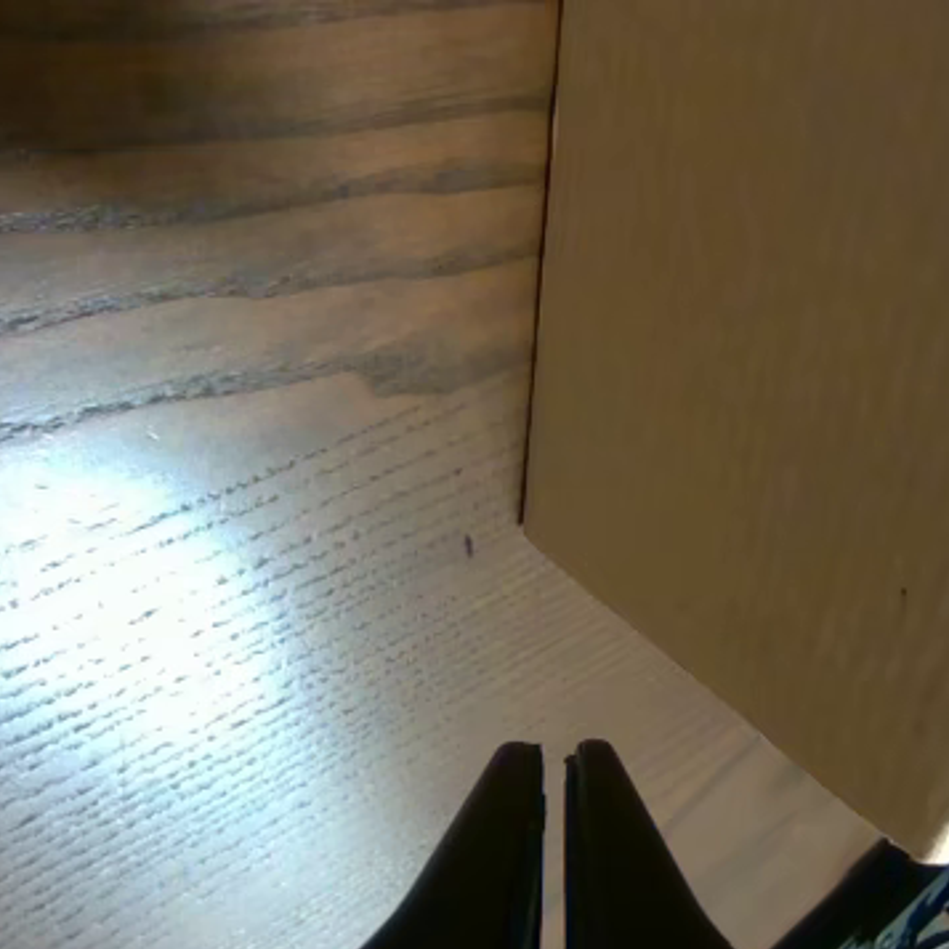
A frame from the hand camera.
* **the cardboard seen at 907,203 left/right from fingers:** right: 4 cm
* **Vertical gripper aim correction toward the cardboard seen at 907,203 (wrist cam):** up
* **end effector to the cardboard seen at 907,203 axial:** 3 cm
